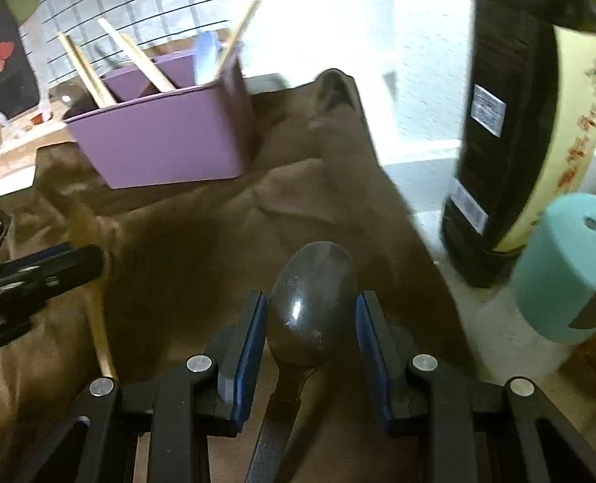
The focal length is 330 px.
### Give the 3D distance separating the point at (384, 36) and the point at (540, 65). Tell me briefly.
Just about 11.4 inches.

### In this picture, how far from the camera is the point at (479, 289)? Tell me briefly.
Depth: 8.0 inches.

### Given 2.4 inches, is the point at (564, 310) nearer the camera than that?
No.

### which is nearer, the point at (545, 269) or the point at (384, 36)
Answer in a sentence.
The closer one is the point at (545, 269).

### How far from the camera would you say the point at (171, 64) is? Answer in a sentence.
The camera is 11.1 inches from the point at (171, 64).

